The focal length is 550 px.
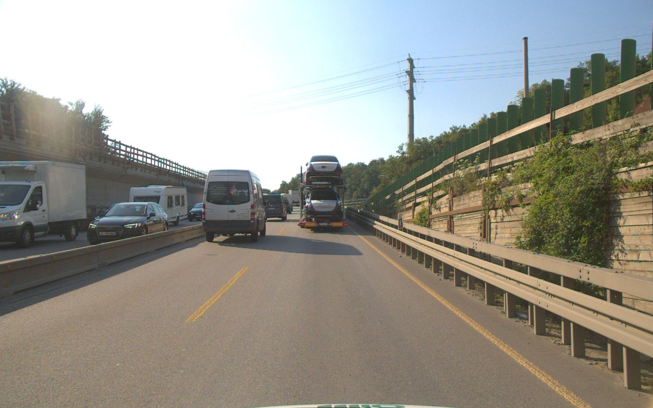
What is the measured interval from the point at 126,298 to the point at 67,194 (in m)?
13.7

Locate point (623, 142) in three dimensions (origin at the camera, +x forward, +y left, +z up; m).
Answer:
(7.25, -3.84, 0.73)

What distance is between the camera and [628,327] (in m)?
4.70

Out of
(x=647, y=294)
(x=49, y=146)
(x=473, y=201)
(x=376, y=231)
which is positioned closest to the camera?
(x=647, y=294)

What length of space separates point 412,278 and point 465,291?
176 cm

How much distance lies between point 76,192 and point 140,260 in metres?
8.94

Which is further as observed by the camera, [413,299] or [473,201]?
[473,201]

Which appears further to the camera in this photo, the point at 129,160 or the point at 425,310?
the point at 129,160

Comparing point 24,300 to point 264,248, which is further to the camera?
point 264,248

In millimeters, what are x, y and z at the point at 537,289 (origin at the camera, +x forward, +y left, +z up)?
(6784, -2539, -1043)

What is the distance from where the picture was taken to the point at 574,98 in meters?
8.94

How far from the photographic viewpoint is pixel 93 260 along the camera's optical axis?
40.1ft

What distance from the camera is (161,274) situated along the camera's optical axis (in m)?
11.7

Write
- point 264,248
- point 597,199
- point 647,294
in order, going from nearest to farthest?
point 647,294 → point 597,199 → point 264,248

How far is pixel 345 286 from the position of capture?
1028 centimetres

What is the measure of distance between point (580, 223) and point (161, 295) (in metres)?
6.60

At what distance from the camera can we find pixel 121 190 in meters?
46.6

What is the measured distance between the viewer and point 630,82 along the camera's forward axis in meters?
7.10

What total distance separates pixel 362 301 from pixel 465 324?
2115 millimetres

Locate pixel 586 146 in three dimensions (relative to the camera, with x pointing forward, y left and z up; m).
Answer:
(8.59, -3.98, 0.80)

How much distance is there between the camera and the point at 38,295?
29.5 feet

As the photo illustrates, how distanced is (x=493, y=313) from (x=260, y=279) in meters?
5.01

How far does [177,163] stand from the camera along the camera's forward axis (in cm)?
6259
